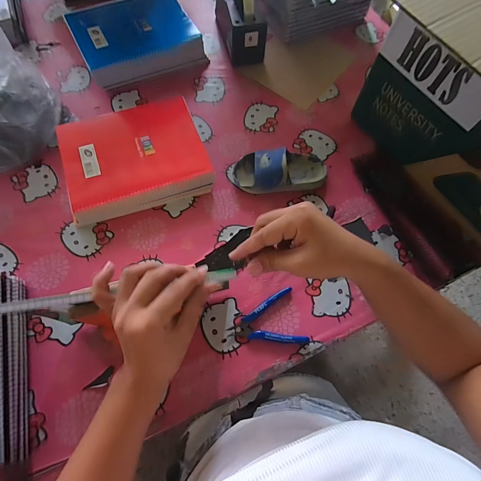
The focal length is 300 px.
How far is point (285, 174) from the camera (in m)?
0.53
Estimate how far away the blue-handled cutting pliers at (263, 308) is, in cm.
46.6
